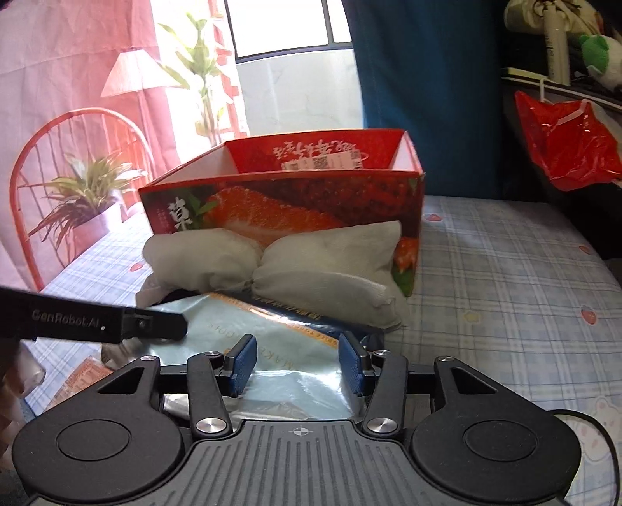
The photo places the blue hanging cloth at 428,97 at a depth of 15.9 inches.
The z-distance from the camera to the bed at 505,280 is 10.7 inches.
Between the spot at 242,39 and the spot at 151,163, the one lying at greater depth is the spot at 242,39.
